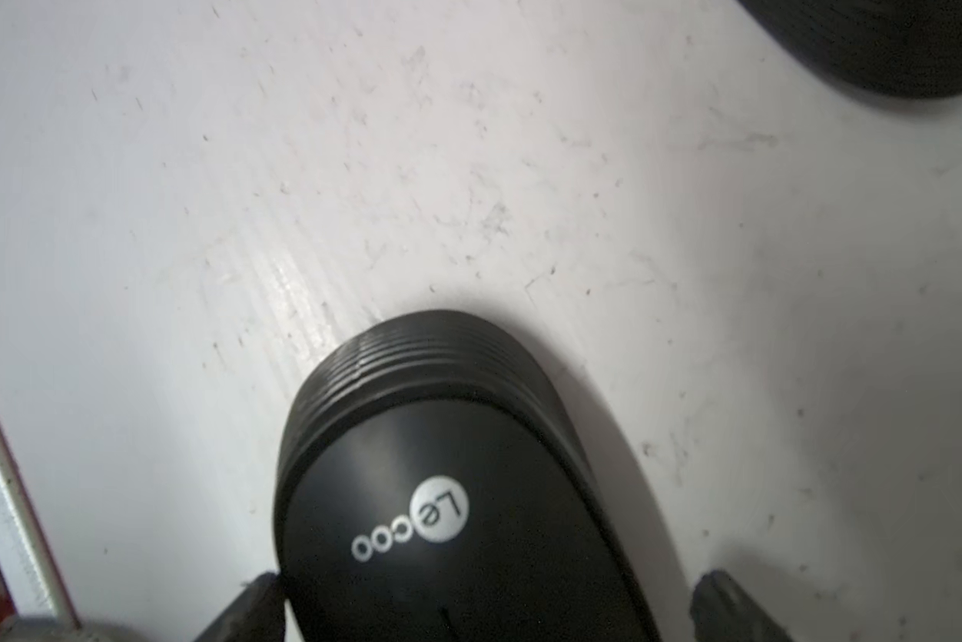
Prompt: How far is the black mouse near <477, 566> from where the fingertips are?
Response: About 17 millimeters.

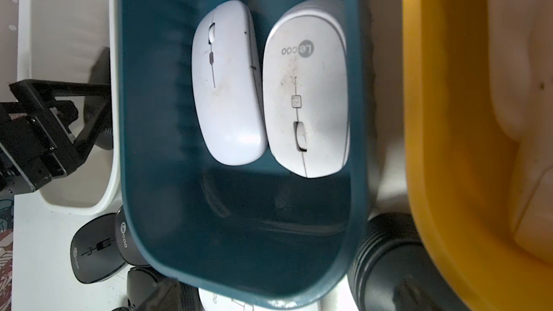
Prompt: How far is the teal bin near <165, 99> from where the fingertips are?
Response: About 165 millimeters.

